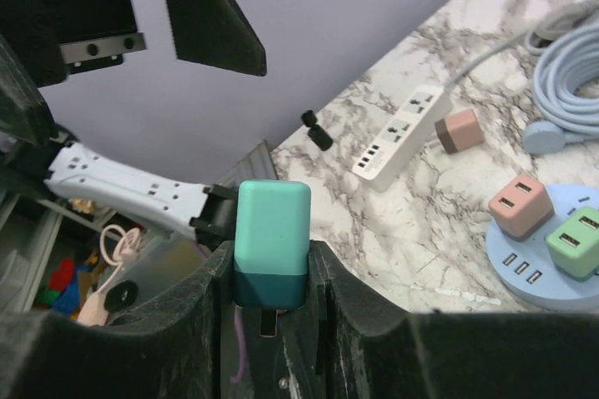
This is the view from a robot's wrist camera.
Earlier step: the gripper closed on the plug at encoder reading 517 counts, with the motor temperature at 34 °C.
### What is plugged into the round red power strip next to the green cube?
The round strip is light blue, not red; a pink cube sits on it too.

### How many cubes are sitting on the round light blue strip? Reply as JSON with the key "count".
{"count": 2}

### Along its longest axis, how long is the teal plug at (271,233)?
roughly 1.8 in

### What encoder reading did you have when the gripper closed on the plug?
The encoder reading was 517 counts when the gripper closed on the plug.

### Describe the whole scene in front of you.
Your gripper is holding a teal block-shaped plug above a marble-patterned table. On the table are a white power strip, a round light blue power strip with pink and green cubes on it, another pinkish cube and a coiled light blue cable. Part of a robot arm and some cluttered shelves or bins are visible on the left.

